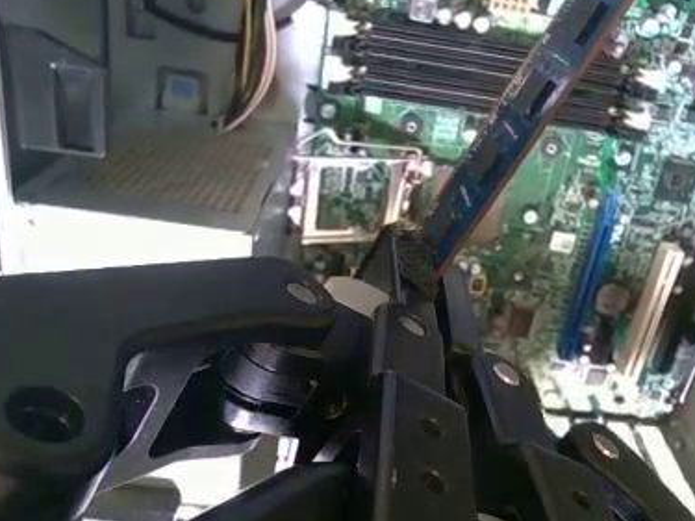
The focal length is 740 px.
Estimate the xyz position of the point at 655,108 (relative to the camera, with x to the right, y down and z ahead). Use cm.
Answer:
(15.8, -7.8, 37.2)

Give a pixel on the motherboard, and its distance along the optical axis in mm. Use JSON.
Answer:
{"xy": [636, 184], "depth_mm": 388}

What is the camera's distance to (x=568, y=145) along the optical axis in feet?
1.255

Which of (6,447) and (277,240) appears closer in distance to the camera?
(6,447)

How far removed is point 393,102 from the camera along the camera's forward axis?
14.89 inches

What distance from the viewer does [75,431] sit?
0.070m

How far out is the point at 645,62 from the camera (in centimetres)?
36.1

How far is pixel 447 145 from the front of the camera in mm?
386

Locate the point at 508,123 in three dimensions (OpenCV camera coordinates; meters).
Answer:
(0.033, -0.028, 0.151)

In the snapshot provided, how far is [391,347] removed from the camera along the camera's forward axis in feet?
0.377

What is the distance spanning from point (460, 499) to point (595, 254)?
345mm

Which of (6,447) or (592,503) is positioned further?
(592,503)

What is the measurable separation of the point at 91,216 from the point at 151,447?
18.0cm

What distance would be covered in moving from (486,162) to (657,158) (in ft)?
0.885

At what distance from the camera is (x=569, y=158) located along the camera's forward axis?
38.5 cm

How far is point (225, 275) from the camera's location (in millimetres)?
105

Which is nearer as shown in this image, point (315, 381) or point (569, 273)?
point (315, 381)

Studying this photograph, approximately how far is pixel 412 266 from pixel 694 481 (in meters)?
0.341
